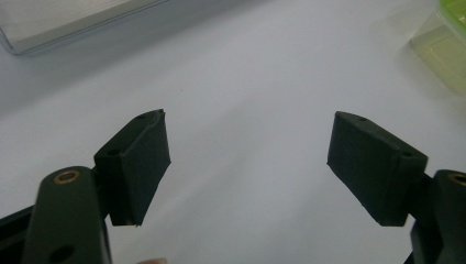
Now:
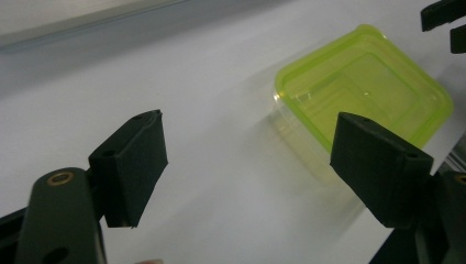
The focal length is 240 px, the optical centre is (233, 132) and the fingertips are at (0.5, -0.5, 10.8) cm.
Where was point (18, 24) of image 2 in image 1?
[38, 27]
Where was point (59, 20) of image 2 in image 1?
[77, 19]
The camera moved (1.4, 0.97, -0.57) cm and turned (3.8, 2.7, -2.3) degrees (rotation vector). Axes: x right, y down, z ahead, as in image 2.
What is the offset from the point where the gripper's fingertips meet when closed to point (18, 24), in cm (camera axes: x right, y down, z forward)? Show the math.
Same point in image 1: (38, 27)
Lens distortion: small
Without the rotation = (38, 27) rotated by (-3.8, -2.7, 2.3) degrees = (29, 34)
Disparity in x = 29 - 18 = 11 px
Pixels from centre = 29 - 233 = -204 px
Depth = (focal length * move right - pixels from centre * move ahead) / disparity = (240 * 1.4 - (-204) * (-0.57)) / 11 = (336 - 116.28) / 11 = 219.72 / 11 = 20.0 cm
Right of the camera ≈ -18.1 cm
Down from the camera ≈ -9.0 cm
Offset = (right, down, depth) - fingertips = (-18.1, -9.0, 20.0) - (0.5, -0.5, 10.8) = (-18.6, -8.5, 9.2) cm
Between the fingers? no
